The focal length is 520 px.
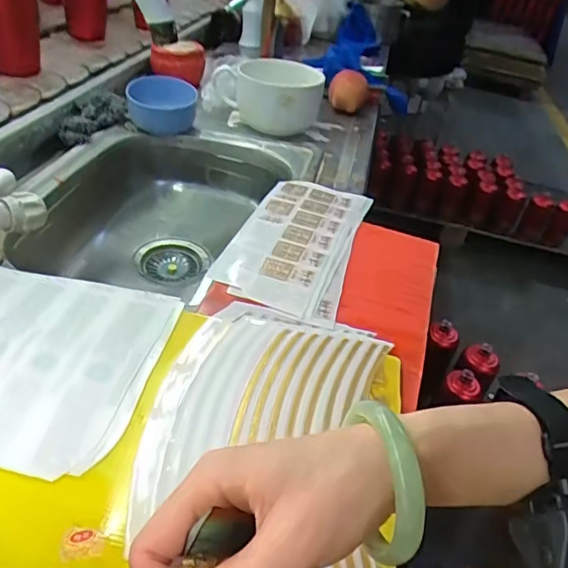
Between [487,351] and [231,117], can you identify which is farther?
[487,351]

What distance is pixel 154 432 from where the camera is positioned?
14.82 inches

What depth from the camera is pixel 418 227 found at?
222.5 cm

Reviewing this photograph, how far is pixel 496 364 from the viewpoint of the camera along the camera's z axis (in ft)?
3.823

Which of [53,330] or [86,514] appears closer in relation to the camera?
[86,514]

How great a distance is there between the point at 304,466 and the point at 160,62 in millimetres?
1003

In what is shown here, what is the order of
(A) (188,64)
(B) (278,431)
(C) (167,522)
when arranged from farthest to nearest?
(A) (188,64) → (B) (278,431) → (C) (167,522)

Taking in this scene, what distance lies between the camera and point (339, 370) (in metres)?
0.442

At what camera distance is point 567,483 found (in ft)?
0.886

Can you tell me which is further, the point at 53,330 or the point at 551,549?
the point at 53,330

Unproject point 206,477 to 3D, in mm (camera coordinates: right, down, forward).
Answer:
(-34, 85, 227)

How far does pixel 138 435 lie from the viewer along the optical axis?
1.241ft

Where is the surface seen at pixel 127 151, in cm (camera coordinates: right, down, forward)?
(-23.8, -20.0, 78.3)

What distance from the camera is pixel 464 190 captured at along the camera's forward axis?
6.922ft

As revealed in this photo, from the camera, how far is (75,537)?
0.315 meters

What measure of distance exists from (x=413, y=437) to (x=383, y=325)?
0.266 metres

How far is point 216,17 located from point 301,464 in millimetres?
1264

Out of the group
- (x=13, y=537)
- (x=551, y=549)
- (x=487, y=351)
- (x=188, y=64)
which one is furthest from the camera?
(x=487, y=351)

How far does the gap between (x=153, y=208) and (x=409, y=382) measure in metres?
0.527

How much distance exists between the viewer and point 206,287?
540 mm

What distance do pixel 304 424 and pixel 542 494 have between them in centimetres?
17.5

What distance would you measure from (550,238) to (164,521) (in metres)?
2.476

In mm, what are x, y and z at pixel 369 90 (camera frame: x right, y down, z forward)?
(181, -409, 1093)
